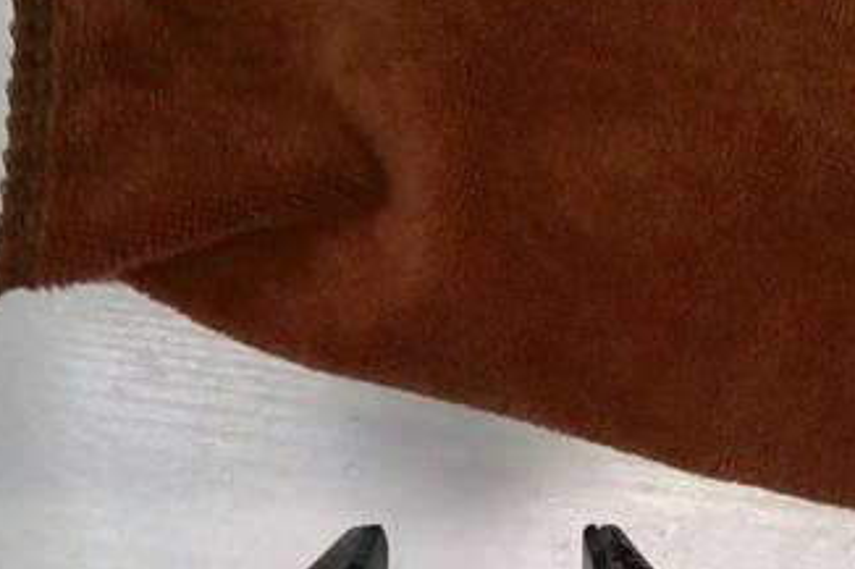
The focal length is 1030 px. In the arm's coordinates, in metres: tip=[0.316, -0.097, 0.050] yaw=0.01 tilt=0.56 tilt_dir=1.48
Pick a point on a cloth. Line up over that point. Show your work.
Cloth: pixel (851, 119)
Spot straight below the gripper: (482, 445)
Gap right in the picture ≈ 0.060 m
Gap up in the picture ≈ 0.058 m
Picture right, in the arm's axes = (cos(yaw), sin(yaw)) = (cos(0.01), sin(0.01)) = (1.000, 0.010)
Picture up, in the arm's axes = (-sin(yaw), cos(yaw)) = (-0.010, 1.000)
Move = gap right × picture right + gap up × picture up = 0.060 × (1.000, 0.010) + 0.058 × (-0.010, 1.000) = (0.059, 0.059) m
Target = tip + move = (0.316, -0.097) + (0.059, 0.059) = (0.375, -0.038) m
Distance to move = √(0.059² + 0.059²) = 0.083 m
Lined up before moving (within 0.02 m)? 0.083 ≥ 0.02, so no
